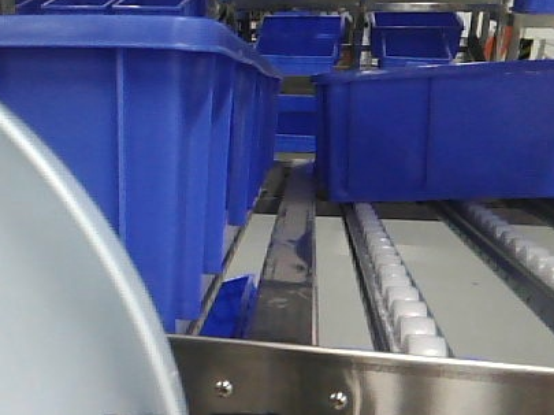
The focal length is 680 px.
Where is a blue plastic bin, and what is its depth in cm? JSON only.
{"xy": [402, 132], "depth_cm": 88.1}
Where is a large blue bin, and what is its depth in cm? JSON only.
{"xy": [153, 107], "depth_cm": 32.3}
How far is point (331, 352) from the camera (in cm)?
32.9
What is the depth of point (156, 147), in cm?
33.0
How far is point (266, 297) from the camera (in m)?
0.41
